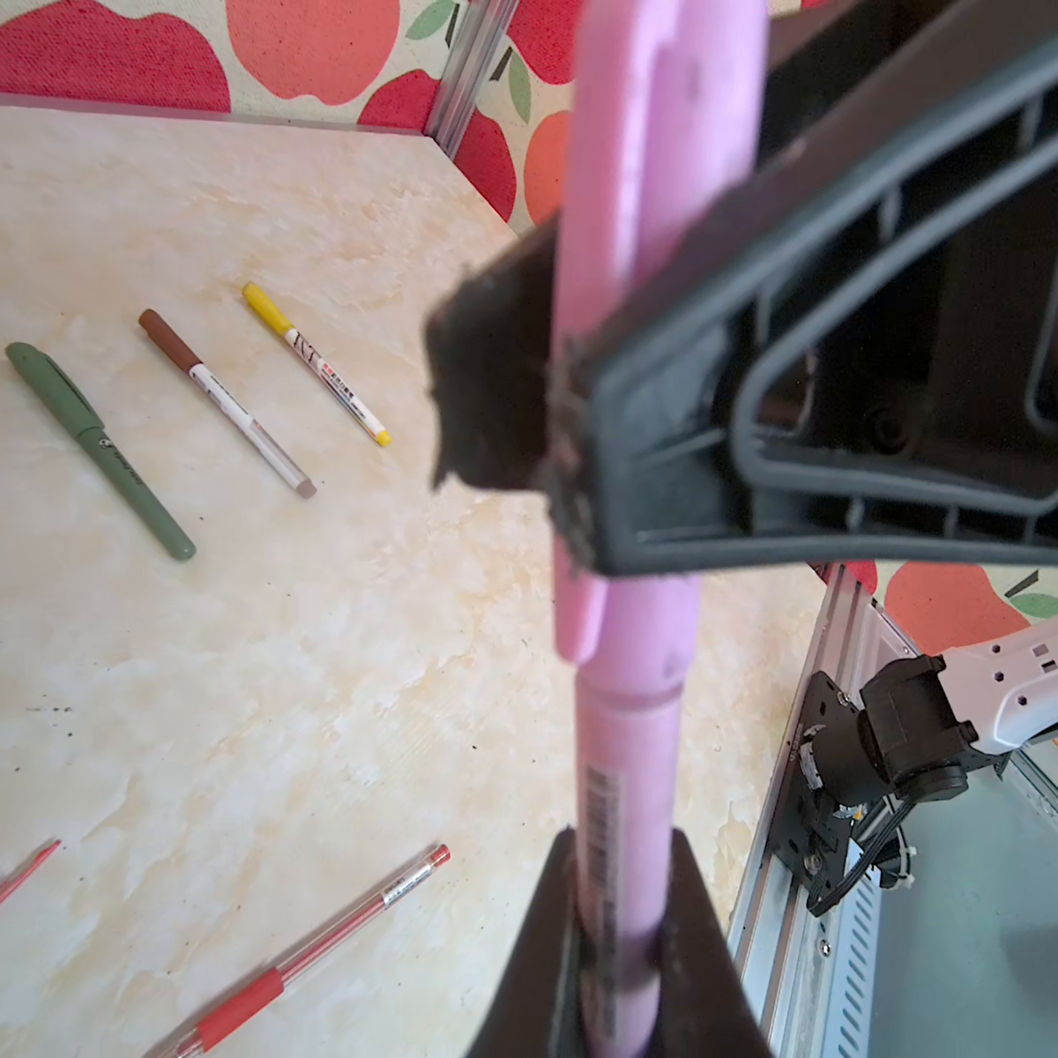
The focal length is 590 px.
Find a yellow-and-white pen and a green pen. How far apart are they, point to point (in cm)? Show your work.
Yellow-and-white pen: at (261, 302), depth ≈ 42.1 cm
Green pen: at (43, 376), depth ≈ 31.1 cm
Difference across the image ≈ 8.8 cm
Depth difference = 42.1 - 31.1 = 11.0 cm
Total distance = √(difference across the image² + depth difference²) = √(8.8² + 11.0²) = 14.1 cm
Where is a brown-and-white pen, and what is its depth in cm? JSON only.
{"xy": [155, 324], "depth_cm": 36.3}
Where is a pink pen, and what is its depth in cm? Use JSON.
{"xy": [666, 56], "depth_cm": 4.1}
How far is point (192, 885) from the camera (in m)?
0.252
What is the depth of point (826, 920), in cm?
44.3
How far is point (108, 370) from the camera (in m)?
0.344
